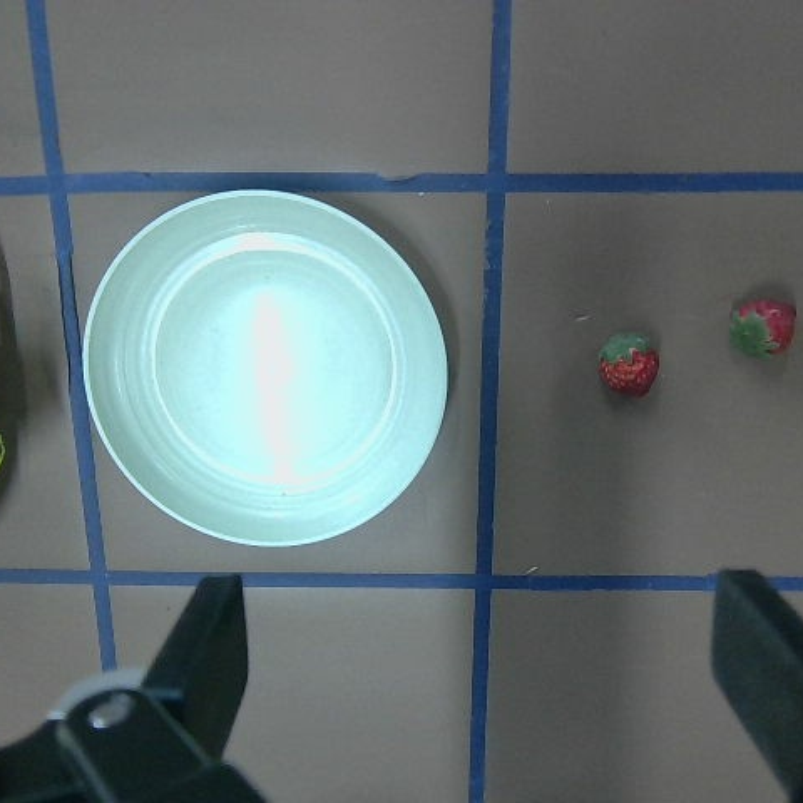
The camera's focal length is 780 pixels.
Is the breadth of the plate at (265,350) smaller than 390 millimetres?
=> Yes.
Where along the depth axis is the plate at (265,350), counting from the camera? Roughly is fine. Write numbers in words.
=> Four hundred forty millimetres.
